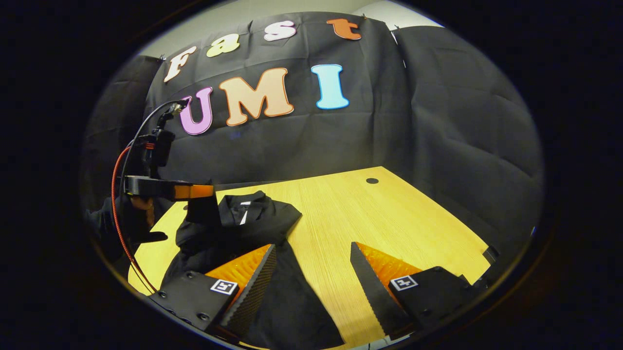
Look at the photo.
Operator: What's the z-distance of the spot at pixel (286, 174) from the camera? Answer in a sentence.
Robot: The depth of the spot at pixel (286, 174) is 845 mm.
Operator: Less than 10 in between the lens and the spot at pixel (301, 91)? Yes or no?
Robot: no
